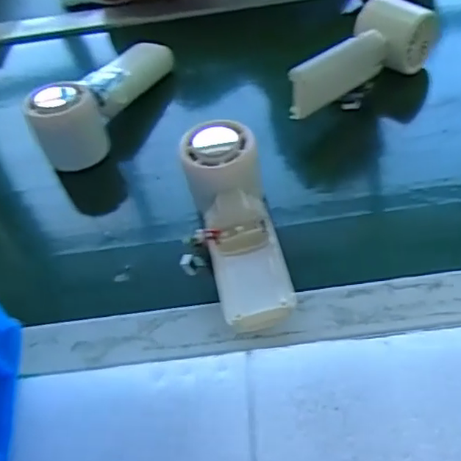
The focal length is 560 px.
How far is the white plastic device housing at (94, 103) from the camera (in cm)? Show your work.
Endpoints: (27, 123), (174, 59)
Actual size ≈ 14.0 cm
Size in pixels = sqrt((174 - 27)^2 + (123 - 59)^2) = 160 px
Distance from the camera = focal length * actual size / size in pixels = 560 * 14.0 / 160 = 49.0 cm
